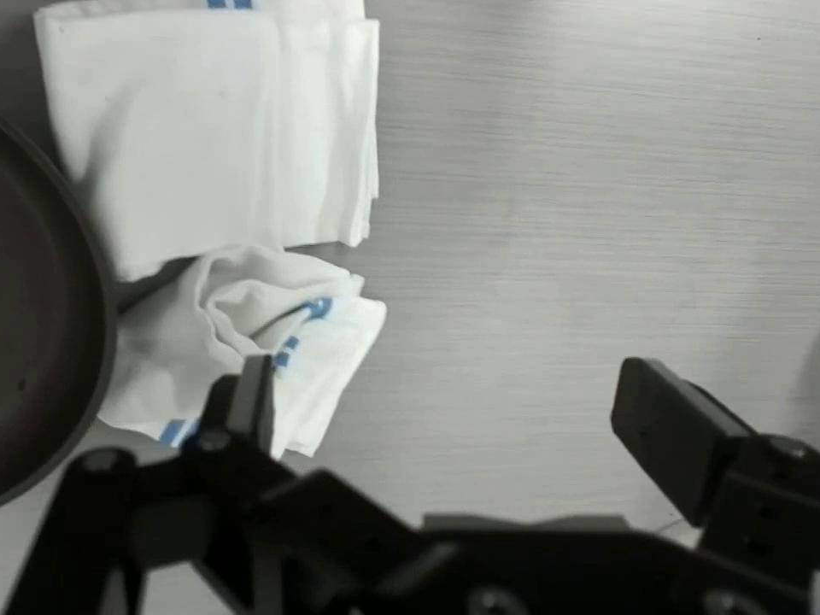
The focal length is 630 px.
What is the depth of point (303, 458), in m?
0.50
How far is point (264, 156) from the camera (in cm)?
37.9
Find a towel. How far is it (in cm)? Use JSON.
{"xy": [211, 103], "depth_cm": 35.6}
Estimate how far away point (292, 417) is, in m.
0.47
